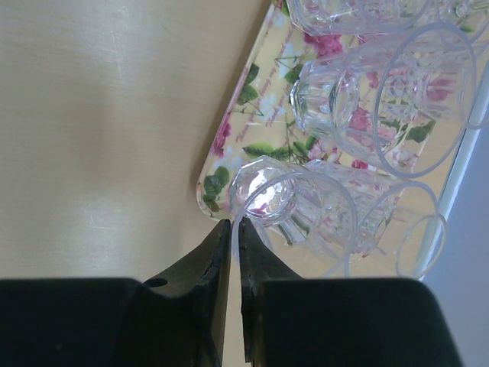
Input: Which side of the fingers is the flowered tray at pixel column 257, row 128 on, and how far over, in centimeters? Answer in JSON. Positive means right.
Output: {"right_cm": 1.4}
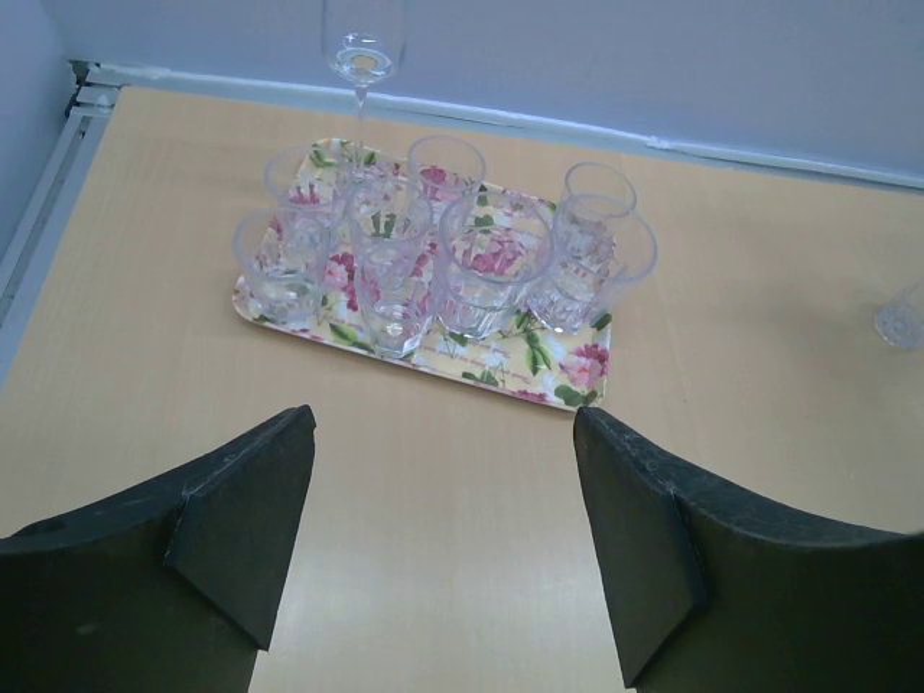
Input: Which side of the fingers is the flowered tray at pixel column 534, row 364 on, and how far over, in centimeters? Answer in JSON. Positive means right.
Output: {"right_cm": 6.2}
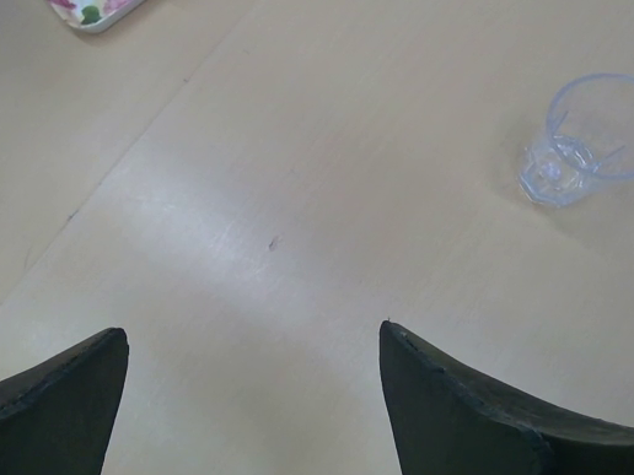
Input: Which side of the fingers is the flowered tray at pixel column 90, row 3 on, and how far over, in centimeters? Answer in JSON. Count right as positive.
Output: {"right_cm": -14.3}
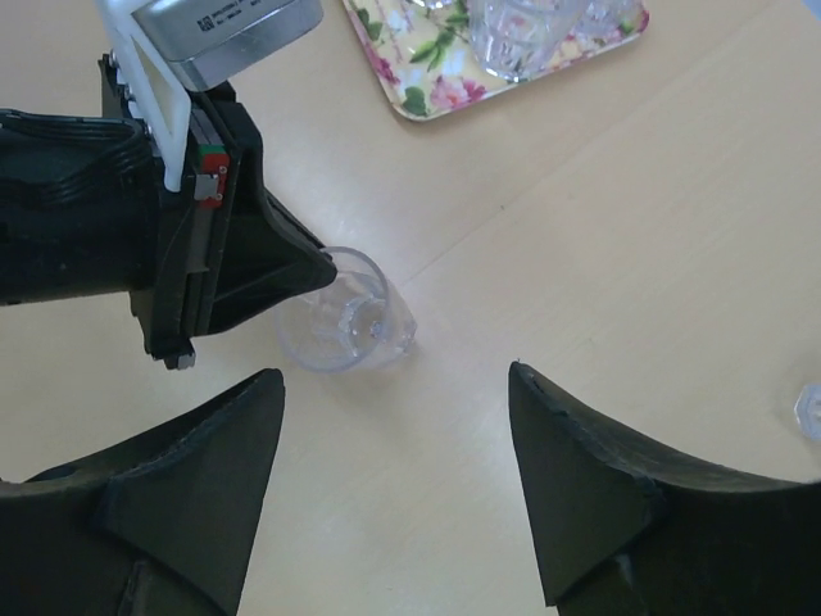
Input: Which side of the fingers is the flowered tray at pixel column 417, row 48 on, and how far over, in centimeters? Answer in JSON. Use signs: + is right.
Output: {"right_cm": 1.0}
